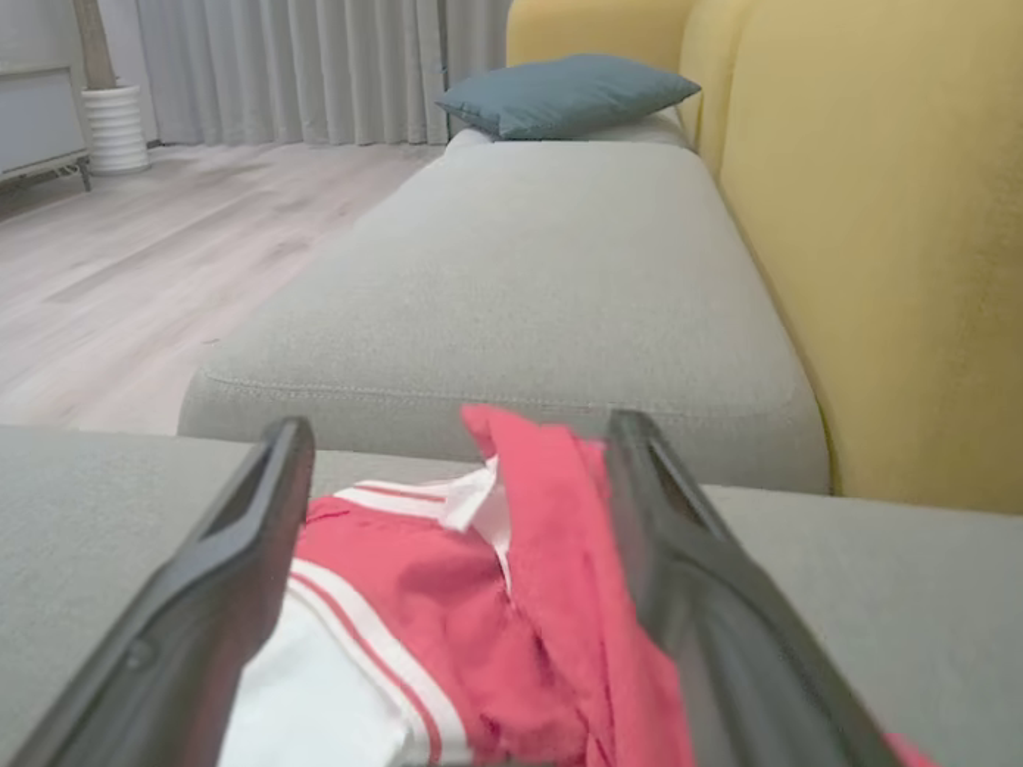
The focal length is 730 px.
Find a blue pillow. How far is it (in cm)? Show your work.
Location: (536, 102)
Endpoints: (458, 117), (681, 78)
Apparent size = √((681 - 458)² + (117 - 78)²) = 226 px
True size ≈ 51.2 cm
Distance = focal length · true size / apparent size = 730 · 51.2 / 226 = 165.4 cm
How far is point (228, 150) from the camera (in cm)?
378.6
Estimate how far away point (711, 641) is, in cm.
7.4
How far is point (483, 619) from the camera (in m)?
0.295
